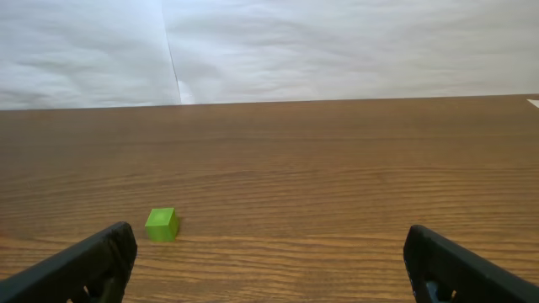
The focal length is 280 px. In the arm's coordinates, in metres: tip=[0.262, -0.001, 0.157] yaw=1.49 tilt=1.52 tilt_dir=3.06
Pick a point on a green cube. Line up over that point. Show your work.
Green cube: pixel (162, 225)
Spot straight below the gripper: below the picture
Offset right in the picture ≈ -0.127 m
Offset up in the picture ≈ 0.148 m
Picture right, in the arm's axes = (cos(yaw), sin(yaw)) = (cos(1.49), sin(1.49)) = (0.081, 0.997)
Picture up, in the arm's axes = (-sin(yaw), cos(yaw)) = (-0.997, 0.081)
Move = offset right · picture right + offset up · picture up = -0.127 · (0.081, 0.997) + 0.148 · (-0.997, 0.081) = (-0.158, -0.115) m
New position = tip + move = (0.262, -0.001) + (-0.158, -0.115) = (0.104, -0.116) m
Distance to move = √((-0.158)² + (-0.115)²) = 0.195 m
Lined up already (within 0.02 m)? 0.195 ≥ 0.02, so no
